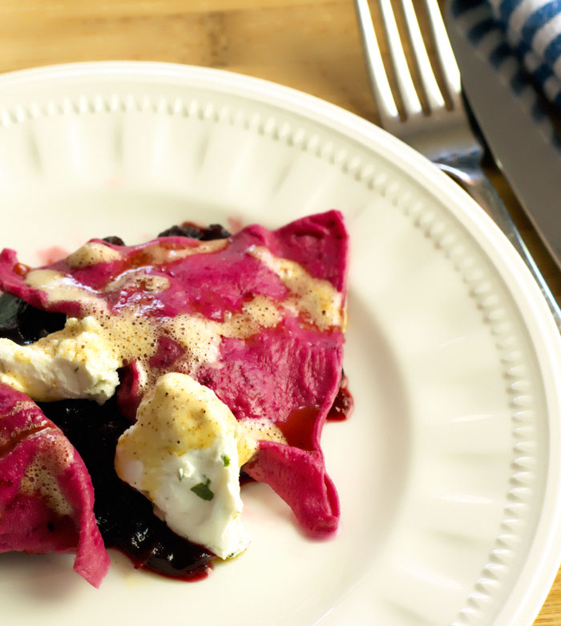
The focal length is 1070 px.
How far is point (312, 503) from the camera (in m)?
0.328
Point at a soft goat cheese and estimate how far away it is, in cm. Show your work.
Position in the image: (188, 462)
Opposite edges: (158, 379), (225, 557)
Size in the image = sqrt((225 - 158)^2 + (557 - 379)^2) = 190 px
Real size: about 5.5 cm
Depth = focal length * real size / size in the image = 1070 * 5.5 / 190 = 31.0 cm
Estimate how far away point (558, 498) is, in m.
0.322
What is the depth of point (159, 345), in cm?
33.8
